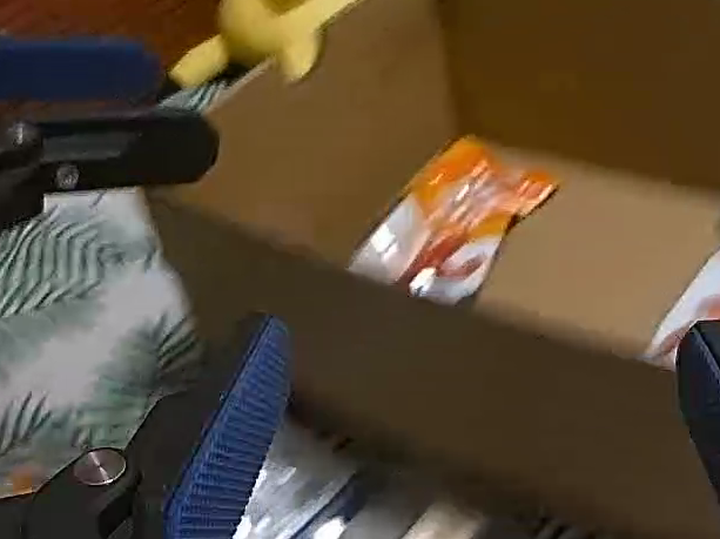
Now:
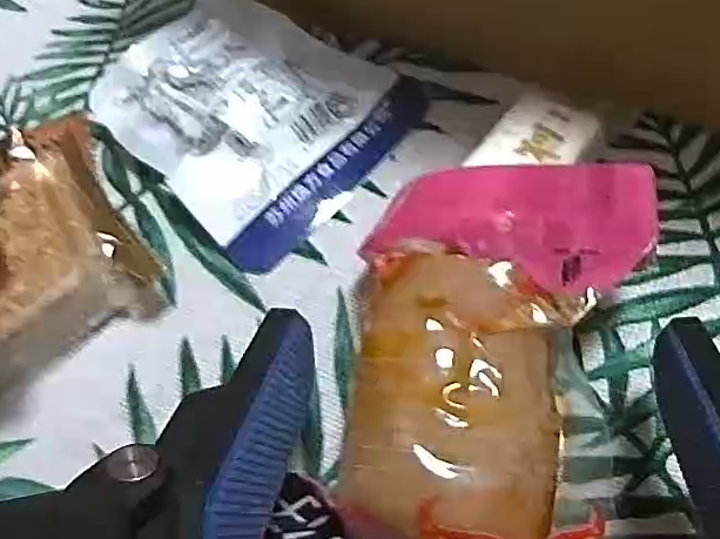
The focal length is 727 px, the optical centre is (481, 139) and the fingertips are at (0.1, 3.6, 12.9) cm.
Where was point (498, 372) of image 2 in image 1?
out of view
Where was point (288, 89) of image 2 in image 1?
[284, 467]
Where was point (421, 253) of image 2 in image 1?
out of view
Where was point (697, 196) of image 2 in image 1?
out of view
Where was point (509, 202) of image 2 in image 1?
out of view
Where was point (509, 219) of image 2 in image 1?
out of view
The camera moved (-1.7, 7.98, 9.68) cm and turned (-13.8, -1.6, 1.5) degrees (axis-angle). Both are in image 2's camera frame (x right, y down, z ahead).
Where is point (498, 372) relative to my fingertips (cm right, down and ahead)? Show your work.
Same point in image 1: out of view, so can't triangulate
Depth ≈ 11.2 cm
Right of the camera = (x - centre x) × depth / focal length = (498 - 481) × 11.2 / 727 = 0.3 cm
Down from the camera = (y - centre y) × depth / focal length = (372 - 139) × 11.2 / 727 = 3.6 cm
From the fingertips = (right, down, depth) - fingertips = (0.3, 3.6, 11.2) - (0.1, 3.6, 12.9) = (0.2, 0.0, -1.7) cm
Between the fingers? yes
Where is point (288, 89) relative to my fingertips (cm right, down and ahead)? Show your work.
Same point in image 1: (284, 467)
Lens distortion: too large to triangulate
Depth ≈ 18.3 cm
Right of the camera = (x - centre x) × depth / focal length = (288 - 481) × 18.3 / 727 = -4.9 cm
Down from the camera = (y - centre y) × depth / focal length = (89 - 139) × 18.3 / 727 = -1.3 cm
From the fingertips = (right, down, depth) - fingertips = (-4.9, -1.3, 18.3) - (0.1, 3.6, 12.9) = (-5.0, -4.9, 5.4) cm
Between the fingers? no
